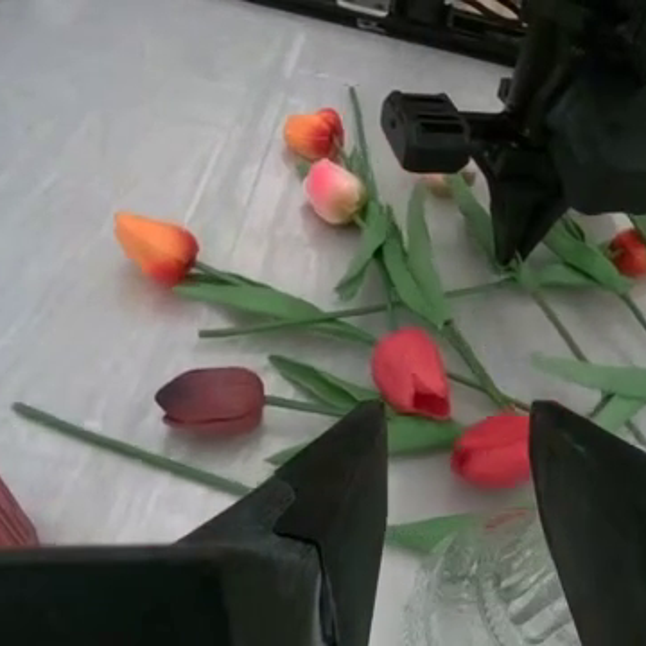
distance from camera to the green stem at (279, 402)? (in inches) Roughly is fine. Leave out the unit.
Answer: 11
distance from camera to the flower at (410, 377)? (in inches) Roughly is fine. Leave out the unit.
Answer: 11
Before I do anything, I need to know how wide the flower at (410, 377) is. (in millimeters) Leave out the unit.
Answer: 36
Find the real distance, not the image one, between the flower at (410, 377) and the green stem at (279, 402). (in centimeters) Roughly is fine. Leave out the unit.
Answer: 7
